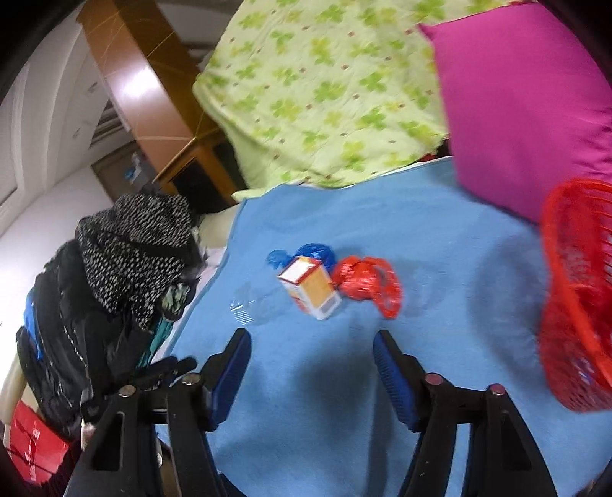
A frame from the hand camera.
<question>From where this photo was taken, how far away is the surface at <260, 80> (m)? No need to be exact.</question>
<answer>0.77 metres</answer>
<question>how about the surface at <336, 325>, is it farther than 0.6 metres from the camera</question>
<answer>no</answer>
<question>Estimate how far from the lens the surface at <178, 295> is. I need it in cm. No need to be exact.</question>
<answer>64 centimetres</answer>
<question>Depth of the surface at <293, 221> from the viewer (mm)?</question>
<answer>648 millimetres</answer>
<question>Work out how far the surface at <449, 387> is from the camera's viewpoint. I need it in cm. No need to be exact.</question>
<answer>7 centimetres</answer>
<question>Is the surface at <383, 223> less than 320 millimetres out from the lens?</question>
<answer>no</answer>
